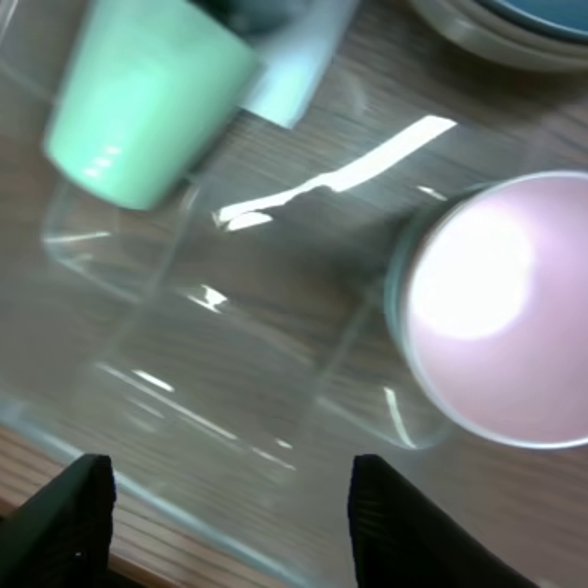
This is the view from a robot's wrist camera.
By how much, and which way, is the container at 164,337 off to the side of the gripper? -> 34 mm left.
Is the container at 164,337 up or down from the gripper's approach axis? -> Down.
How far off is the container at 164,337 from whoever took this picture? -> 298 mm.
